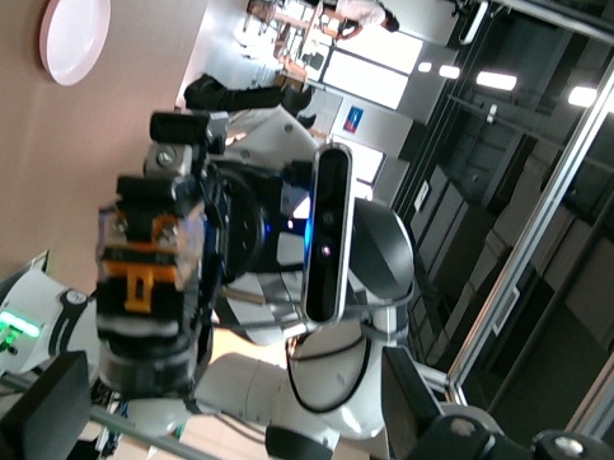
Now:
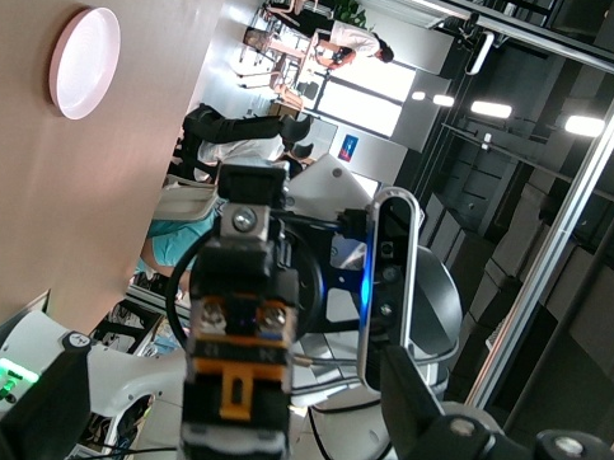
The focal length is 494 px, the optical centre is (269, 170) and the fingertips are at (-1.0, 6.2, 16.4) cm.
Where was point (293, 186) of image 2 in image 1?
[249, 140]
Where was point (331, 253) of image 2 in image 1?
[280, 201]
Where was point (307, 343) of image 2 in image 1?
[268, 288]
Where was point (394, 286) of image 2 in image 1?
[333, 229]
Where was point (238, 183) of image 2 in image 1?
[167, 128]
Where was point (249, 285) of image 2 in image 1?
[158, 206]
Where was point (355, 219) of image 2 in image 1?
[300, 169]
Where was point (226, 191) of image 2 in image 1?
[157, 134]
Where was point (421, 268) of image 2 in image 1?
[371, 218]
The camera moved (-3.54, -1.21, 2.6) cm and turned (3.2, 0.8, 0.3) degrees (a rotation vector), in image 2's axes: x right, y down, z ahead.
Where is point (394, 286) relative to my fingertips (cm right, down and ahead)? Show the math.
Match in image 1: (333, 229)
Lens distortion: small
Corrected for the turn = (333, 229) rotated by (-3.2, -0.8, -0.3) degrees = (327, 257)
Shift in x = 327 - 394 = -67 px
Pixels from centre = 327 - 269 = 58 px
Depth = (focal length * move right - pixels from centre * move ahead) / shift = (494 * (-3.54) - 58 * 2.6) / (-67) = (-1748.76 - 150.8) / (-67) = -1899.56 / (-67) = 28.4 cm
Right of the camera = (x - centre x) * depth / focal length = (394 - 269) * 28.4 / 494 = 7.2 cm
Down from the camera = (y - centre y) * depth / focal length = (286 - 170) * 28.4 / 494 = 6.7 cm
From the fingertips = (right, down, depth) - fingertips = (7.2, 6.7, 28.4) - (-1.0, 6.2, 16.4) = (8.2, 0.5, 12.0) cm
Between the fingers? no
